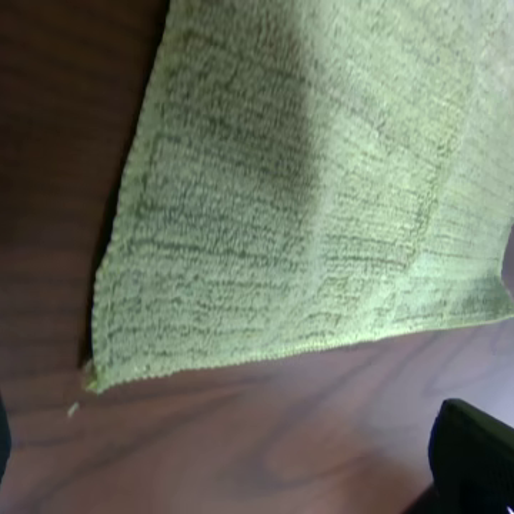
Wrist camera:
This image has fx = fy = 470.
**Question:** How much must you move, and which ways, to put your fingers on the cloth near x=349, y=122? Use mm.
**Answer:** right 44, up 46 and forward 82

